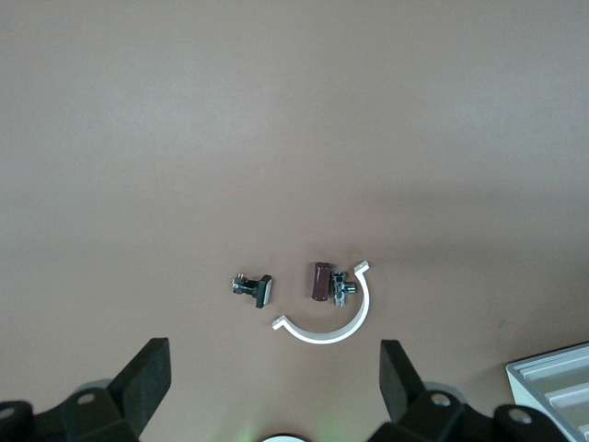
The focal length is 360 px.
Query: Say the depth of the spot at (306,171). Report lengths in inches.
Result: 23.0 inches, roughly.
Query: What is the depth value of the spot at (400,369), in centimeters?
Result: 12.5 centimeters or so.
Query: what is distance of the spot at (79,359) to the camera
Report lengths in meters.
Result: That's 0.675 meters.
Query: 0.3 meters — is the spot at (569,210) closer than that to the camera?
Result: no
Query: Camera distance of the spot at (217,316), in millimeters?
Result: 646 millimeters, roughly.
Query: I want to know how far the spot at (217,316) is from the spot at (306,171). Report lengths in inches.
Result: My estimate is 12.0 inches.
